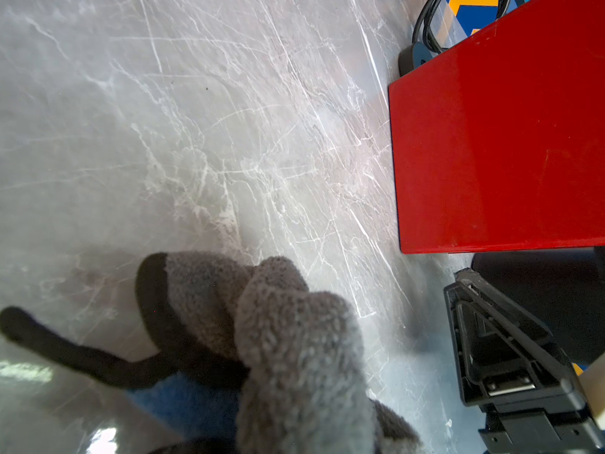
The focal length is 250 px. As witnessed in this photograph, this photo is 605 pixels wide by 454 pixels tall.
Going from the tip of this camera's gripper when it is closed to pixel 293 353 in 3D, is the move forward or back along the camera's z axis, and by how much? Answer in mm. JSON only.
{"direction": "back", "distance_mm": 42}

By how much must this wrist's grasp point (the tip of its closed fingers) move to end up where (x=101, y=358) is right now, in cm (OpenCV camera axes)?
(-9.7, 0.8, 2.7)

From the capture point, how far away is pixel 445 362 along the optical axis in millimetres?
287

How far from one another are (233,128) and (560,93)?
229 millimetres

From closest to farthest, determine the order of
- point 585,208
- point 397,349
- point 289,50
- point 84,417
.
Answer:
point 84,417
point 585,208
point 289,50
point 397,349

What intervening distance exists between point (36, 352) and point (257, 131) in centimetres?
15.6

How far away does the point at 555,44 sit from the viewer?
0.172 meters

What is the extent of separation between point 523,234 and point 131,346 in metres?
0.260

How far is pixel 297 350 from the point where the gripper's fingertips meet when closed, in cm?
4.8

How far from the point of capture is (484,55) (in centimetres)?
20.7

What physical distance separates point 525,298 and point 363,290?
9.07 inches

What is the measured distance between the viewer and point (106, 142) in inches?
5.26

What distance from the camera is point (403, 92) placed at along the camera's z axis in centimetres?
26.9

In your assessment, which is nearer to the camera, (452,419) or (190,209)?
(190,209)

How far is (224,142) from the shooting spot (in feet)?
0.555

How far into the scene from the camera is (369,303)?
22.8 cm

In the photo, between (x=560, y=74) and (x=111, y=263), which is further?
(x=560, y=74)

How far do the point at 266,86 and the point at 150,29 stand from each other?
7.5 centimetres

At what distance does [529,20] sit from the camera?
18.4 centimetres

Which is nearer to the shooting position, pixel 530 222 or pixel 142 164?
pixel 142 164

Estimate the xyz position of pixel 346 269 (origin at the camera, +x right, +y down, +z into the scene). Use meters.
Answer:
(0.038, 0.034, 0.217)

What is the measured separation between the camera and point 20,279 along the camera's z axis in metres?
0.112

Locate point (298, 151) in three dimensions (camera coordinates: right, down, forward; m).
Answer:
(-0.003, -0.057, 0.203)

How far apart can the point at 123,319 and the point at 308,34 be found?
0.796 feet

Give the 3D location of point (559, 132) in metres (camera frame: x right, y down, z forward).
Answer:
(0.180, -0.062, 0.170)

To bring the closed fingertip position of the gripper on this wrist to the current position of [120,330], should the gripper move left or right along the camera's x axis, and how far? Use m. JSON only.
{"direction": "left", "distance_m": 0.092}

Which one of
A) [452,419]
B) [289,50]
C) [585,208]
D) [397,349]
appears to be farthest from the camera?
[452,419]
